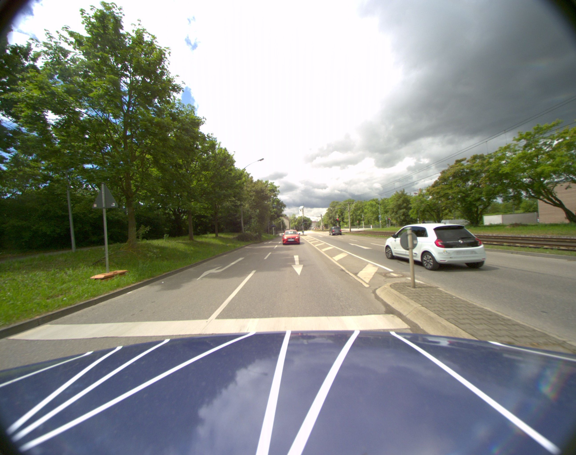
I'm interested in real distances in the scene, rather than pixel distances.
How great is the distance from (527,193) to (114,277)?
99.2ft

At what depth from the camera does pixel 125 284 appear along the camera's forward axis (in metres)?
6.06

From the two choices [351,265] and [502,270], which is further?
[351,265]

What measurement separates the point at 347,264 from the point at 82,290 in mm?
8854

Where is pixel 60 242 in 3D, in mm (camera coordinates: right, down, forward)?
(-14825, 845, 13121)

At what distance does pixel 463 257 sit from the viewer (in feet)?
17.6

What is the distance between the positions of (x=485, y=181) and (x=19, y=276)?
3105cm

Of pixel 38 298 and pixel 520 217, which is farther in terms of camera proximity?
pixel 520 217

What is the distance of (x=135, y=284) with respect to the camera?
616 centimetres

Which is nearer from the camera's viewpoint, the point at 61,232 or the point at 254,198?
the point at 61,232

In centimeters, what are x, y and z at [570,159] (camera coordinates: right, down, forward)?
(2074, -515, 1491)

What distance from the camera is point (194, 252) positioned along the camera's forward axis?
12.9 metres

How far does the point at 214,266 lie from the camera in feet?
32.9

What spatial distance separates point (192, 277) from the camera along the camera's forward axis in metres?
7.71

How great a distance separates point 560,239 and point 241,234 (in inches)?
1018

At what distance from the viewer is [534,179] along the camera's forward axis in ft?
55.7

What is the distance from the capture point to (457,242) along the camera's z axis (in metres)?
5.65

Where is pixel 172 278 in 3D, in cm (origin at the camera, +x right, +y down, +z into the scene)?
(-436, 183, 757)

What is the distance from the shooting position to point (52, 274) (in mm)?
6314

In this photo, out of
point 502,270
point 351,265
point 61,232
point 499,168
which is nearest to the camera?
point 502,270

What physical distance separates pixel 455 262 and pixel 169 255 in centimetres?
1244

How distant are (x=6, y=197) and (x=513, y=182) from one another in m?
39.3

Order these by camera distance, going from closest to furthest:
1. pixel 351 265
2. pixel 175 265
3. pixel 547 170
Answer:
pixel 351 265, pixel 175 265, pixel 547 170
